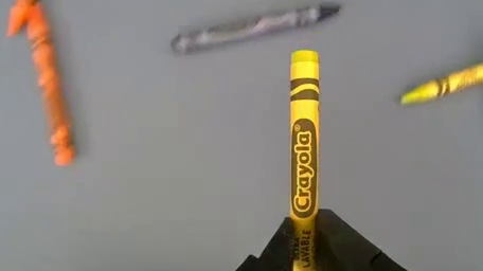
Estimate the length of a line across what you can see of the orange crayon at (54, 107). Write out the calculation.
Actual size ≈ 9.4 cm
Endpoints: (33, 6), (67, 164)
Size in the image = √((67 - 33)² + (164 - 6)²) = 162 px
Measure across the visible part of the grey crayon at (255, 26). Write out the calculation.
Actual size ≈ 9.5 cm
Endpoints: (171, 46), (339, 7)
Size in the image = √((339 - 171)² + (46 - 7)²) = 172 px
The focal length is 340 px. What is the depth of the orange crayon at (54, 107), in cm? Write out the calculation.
Depth = focal length · actual size / size in the image = 340 · 9.4 / 162 = 19.7 cm
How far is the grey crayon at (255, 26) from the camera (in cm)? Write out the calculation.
Depth = focal length · actual size / size in the image = 340 · 9.5 / 172 = 18.8 cm
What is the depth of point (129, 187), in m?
0.217
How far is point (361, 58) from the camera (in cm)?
18.8
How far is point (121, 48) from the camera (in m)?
0.199
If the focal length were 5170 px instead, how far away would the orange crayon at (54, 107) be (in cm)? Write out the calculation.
Depth = focal length · actual size / size in the image = 5170 · 9.4 / 162 = 300.0 cm
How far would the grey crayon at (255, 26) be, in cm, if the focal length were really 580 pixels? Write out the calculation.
Depth = focal length · actual size / size in the image = 580 · 9.5 / 172 = 32.0 cm
